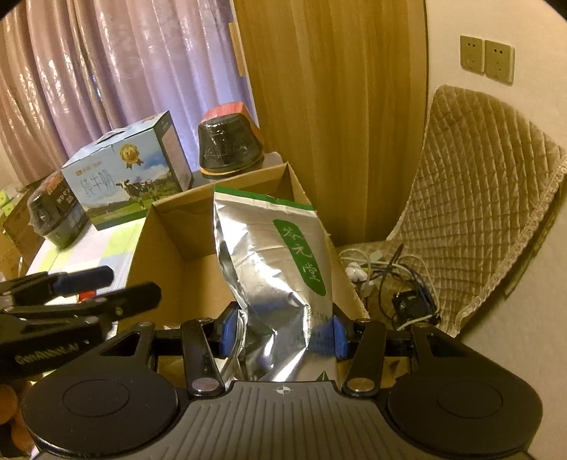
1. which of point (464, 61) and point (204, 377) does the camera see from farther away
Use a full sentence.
Of the two, point (464, 61) and point (204, 377), the farther is point (464, 61).
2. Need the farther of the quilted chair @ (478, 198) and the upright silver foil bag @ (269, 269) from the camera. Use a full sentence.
Given the quilted chair @ (478, 198) and the upright silver foil bag @ (269, 269), the farther one from the lens is the quilted chair.
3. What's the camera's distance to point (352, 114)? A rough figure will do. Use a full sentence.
Point (352, 114) is at a depth of 0.64 m.
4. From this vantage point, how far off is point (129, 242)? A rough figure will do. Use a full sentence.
The distance between the lens and point (129, 242) is 0.51 m.
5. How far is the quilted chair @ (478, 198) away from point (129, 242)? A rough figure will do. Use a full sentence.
The distance separating the quilted chair @ (478, 198) and point (129, 242) is roughly 0.77 m.
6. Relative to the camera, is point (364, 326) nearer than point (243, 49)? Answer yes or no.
yes
